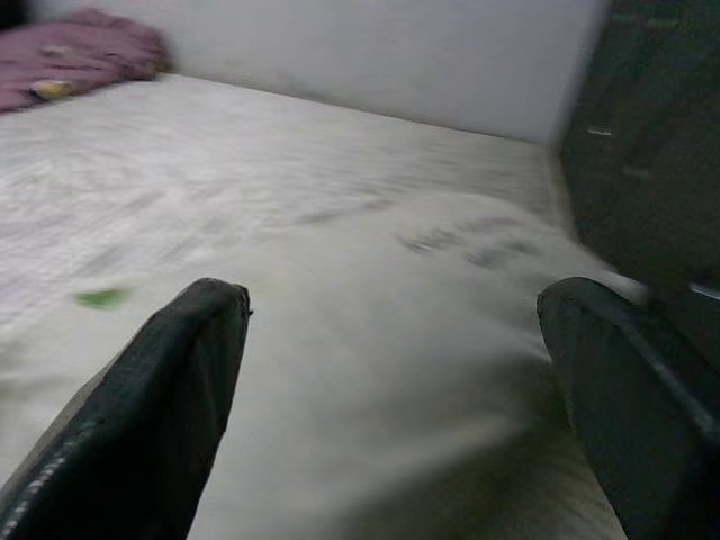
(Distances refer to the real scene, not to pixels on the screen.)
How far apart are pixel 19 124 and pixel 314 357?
1.046m

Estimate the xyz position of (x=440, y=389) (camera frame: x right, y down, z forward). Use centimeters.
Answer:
(5.0, 7.8, 28.9)

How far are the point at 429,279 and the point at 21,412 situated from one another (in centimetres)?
28.0

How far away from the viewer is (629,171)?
1.975 ft

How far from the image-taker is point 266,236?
70.4cm

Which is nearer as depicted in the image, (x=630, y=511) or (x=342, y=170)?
(x=630, y=511)

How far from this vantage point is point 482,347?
323 millimetres

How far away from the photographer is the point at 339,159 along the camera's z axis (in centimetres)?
100.3

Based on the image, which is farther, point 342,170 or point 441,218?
point 342,170

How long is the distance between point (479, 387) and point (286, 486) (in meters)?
0.144

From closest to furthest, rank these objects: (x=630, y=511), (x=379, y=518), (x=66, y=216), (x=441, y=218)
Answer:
(x=630, y=511) < (x=379, y=518) < (x=441, y=218) < (x=66, y=216)

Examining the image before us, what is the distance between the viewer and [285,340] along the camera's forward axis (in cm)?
29.1

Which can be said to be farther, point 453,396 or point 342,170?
point 342,170

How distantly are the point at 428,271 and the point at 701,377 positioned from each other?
304 mm

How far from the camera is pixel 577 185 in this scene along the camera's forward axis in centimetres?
84.0

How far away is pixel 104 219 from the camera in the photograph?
2.267 ft

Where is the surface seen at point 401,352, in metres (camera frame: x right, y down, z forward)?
(0.026, 0.056, 0.296)

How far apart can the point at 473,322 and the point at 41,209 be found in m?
0.686

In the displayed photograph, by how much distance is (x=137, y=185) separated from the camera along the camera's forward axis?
801mm

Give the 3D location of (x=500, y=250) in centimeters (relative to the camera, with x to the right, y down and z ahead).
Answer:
(12.6, -1.4, 41.5)

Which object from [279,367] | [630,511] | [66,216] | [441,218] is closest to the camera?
[630,511]

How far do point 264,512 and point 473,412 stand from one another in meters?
0.144

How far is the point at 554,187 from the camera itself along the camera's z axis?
0.988m
